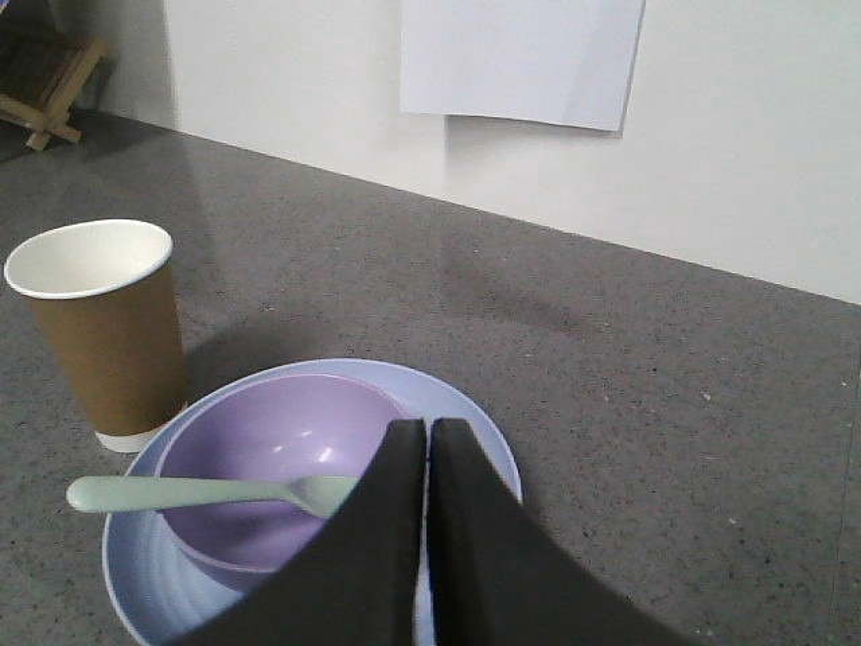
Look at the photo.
(1) Give me a length estimate for the cup.
a) 4.0 cm
b) 7.3 cm
c) 13.4 cm
Solution: c) 13.4 cm
(2) Could you work out the distance between the wooden stand @ column 46, row 66 and the cup @ column 85, row 308?
a) 73.2 cm
b) 16.0 cm
c) 34.2 cm
Solution: a) 73.2 cm
